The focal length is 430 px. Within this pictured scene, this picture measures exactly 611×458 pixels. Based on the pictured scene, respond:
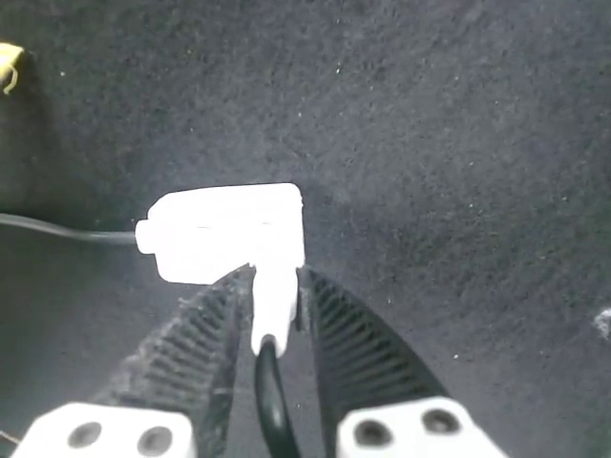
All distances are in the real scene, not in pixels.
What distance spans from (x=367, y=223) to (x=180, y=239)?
2.58 inches

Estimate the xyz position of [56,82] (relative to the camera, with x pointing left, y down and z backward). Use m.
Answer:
(0.079, -0.046, -0.141)

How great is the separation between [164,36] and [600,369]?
209mm

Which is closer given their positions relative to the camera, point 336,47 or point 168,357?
point 168,357

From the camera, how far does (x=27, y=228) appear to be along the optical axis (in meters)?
0.159

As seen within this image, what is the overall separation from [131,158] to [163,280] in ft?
0.156

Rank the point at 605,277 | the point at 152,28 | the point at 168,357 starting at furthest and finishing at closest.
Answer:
the point at 605,277 → the point at 152,28 → the point at 168,357

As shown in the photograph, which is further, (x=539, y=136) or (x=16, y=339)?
(x=16, y=339)

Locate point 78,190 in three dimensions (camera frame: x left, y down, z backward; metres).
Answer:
(0.078, -0.012, -0.154)

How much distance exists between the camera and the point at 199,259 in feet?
0.479

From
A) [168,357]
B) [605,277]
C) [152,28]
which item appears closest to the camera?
[168,357]

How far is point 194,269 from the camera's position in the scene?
0.148 m

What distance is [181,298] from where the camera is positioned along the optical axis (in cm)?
16.9

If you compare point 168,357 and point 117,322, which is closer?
point 168,357

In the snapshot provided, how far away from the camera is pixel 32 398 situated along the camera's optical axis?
0.188 meters

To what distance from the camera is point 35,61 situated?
0.139m

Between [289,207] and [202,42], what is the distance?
5.8 centimetres

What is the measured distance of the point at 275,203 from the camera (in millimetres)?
141

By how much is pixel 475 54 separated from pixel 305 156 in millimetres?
63

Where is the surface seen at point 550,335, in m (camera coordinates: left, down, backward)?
(-0.100, 0.045, -0.173)

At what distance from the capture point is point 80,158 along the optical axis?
5.92 inches

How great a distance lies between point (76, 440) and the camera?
74mm

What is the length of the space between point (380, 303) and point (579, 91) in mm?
99
